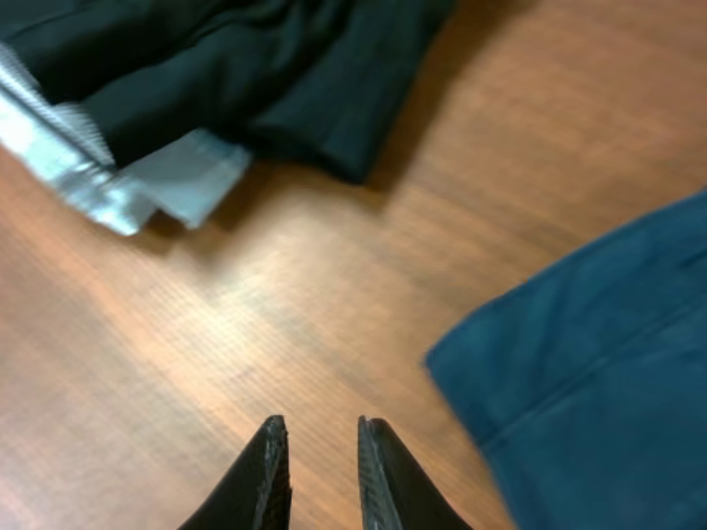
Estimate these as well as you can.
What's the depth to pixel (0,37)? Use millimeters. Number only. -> 160
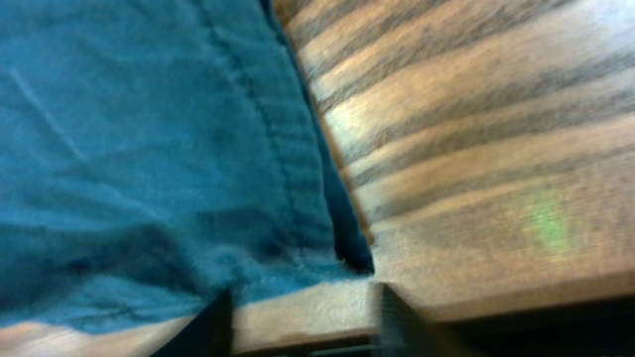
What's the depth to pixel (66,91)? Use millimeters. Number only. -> 75
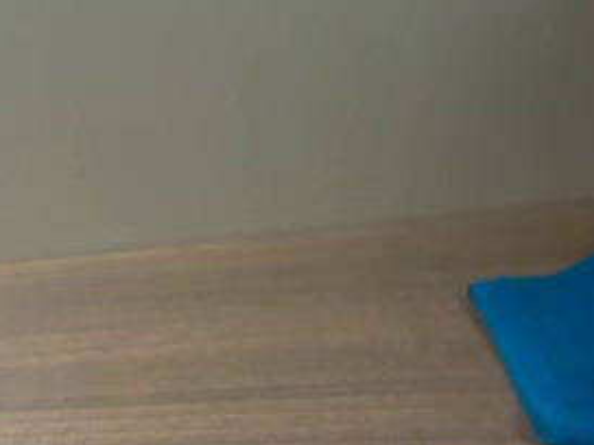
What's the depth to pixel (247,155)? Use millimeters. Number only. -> 595
